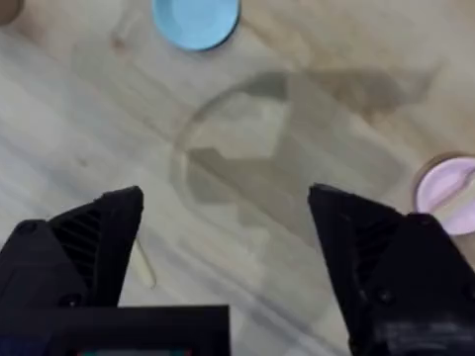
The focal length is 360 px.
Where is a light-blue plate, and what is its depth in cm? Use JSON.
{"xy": [196, 23], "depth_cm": 33.8}
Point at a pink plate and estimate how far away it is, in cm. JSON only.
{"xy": [444, 177], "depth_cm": 35.3}
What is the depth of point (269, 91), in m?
0.352
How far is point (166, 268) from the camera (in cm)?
40.7
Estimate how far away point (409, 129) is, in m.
0.350
